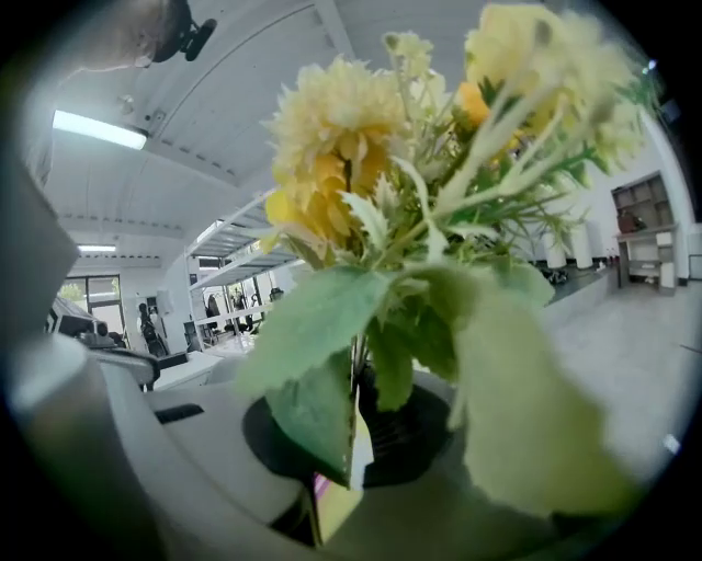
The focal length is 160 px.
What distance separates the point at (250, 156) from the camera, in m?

About 1.69 metres.

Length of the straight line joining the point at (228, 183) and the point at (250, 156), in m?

About 0.50 metres.

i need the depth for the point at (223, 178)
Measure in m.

About 1.71 metres.

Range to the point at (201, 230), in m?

About 2.42 metres.

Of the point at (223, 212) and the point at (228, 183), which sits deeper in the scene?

The point at (223, 212).

